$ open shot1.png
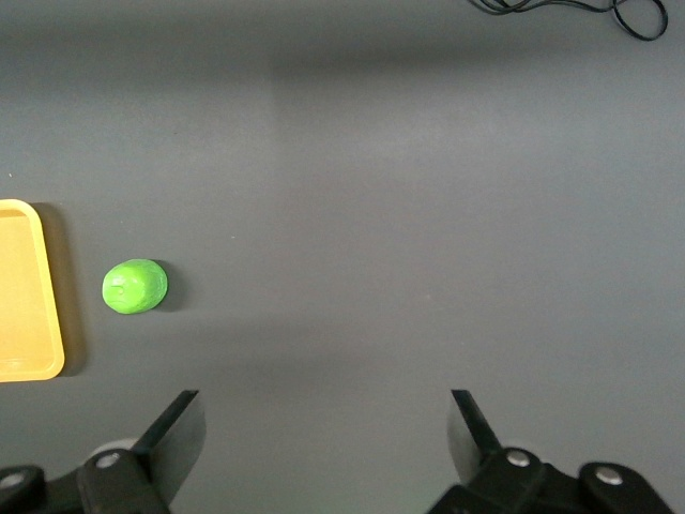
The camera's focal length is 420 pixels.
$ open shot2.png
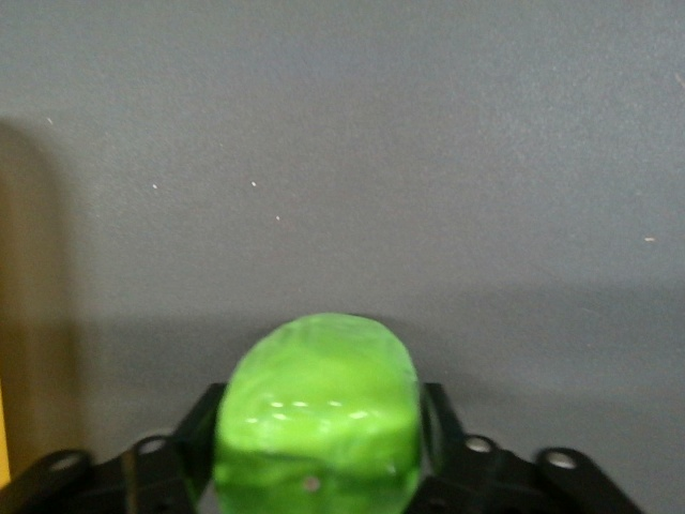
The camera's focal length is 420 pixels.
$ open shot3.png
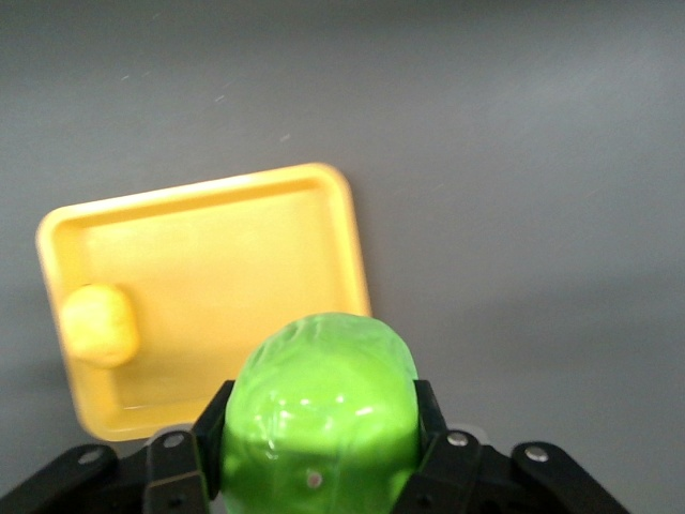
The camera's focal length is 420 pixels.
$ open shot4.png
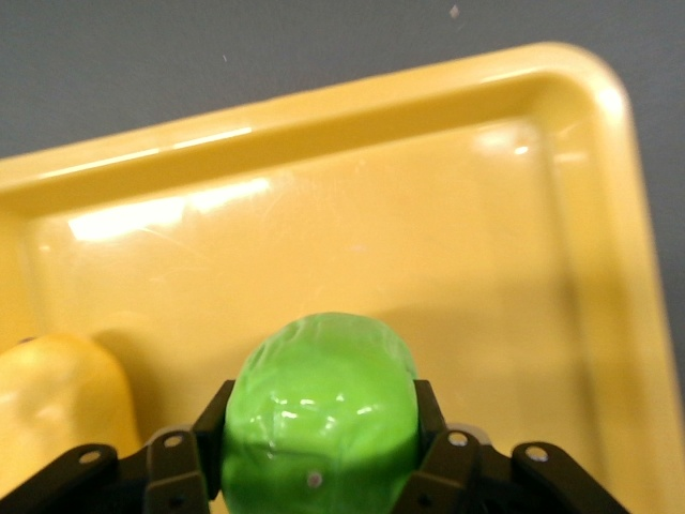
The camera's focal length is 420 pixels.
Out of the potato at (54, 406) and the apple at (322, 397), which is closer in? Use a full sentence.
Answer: The potato at (54, 406) and the apple at (322, 397) differ in depth, and the closer of them is the apple.
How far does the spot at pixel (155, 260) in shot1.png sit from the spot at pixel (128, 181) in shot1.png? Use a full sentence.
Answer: Going straight from the spot at pixel (128, 181) in shot1.png to the spot at pixel (155, 260) in shot1.png covers 11.9 cm.
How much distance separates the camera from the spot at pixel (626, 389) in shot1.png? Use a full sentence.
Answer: The distance between the lens and the spot at pixel (626, 389) in shot1.png is 60.5 cm.
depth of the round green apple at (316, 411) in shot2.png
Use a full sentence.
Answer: The camera sees the round green apple at (316, 411) in shot2.png at a depth of 11.3 cm.
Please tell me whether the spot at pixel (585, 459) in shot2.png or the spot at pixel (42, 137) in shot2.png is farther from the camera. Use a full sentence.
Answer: In terms of distance to the camera, between the spot at pixel (585, 459) in shot2.png and the spot at pixel (42, 137) in shot2.png the larger belongs to the spot at pixel (42, 137) in shot2.png.
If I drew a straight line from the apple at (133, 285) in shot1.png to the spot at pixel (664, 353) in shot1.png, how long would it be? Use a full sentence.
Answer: The estimated distance from the spot at pixel (664, 353) in shot1.png to the apple at (133, 285) in shot1.png is 75.2 cm.
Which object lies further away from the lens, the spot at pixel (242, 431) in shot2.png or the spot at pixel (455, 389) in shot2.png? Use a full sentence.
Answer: Out of the spot at pixel (242, 431) in shot2.png and the spot at pixel (455, 389) in shot2.png, the one further from the camera is the spot at pixel (455, 389) in shot2.png.
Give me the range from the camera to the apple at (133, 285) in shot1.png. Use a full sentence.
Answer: Seen from the camera, the apple at (133, 285) in shot1.png lies at a depth of 54.5 cm.
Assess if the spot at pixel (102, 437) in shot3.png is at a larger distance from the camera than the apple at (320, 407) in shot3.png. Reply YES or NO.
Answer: YES
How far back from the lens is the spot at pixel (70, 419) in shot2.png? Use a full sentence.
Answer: The depth of the spot at pixel (70, 419) in shot2.png is 18.1 cm.
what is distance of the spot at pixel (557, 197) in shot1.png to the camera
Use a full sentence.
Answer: From the look of it, the spot at pixel (557, 197) in shot1.png is 57.1 cm from the camera.
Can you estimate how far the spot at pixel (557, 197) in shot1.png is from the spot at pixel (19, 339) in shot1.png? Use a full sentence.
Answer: The straight-line distance between the spot at pixel (19, 339) in shot1.png and the spot at pixel (557, 197) in shot1.png is 82.1 cm.
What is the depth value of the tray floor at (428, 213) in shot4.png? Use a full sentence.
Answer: In camera coordinates, the tray floor at (428, 213) in shot4.png has a depth of 22.2 cm.
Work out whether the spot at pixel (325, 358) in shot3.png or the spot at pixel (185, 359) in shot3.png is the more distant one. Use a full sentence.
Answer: Of the spot at pixel (325, 358) in shot3.png and the spot at pixel (185, 359) in shot3.png, the camera is farther from the spot at pixel (185, 359) in shot3.png.
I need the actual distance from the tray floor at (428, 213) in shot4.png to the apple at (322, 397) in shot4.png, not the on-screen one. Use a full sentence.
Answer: Measured point to point, the tray floor at (428, 213) in shot4.png and the apple at (322, 397) in shot4.png are 12.7 cm apart.
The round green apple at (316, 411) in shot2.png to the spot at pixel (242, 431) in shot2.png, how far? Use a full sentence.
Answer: Measured in 3D, the distance from the round green apple at (316, 411) in shot2.png to the spot at pixel (242, 431) in shot2.png is 2.1 cm.
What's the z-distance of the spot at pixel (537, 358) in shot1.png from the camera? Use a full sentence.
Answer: The spot at pixel (537, 358) in shot1.png sits 60.3 cm from the camera.
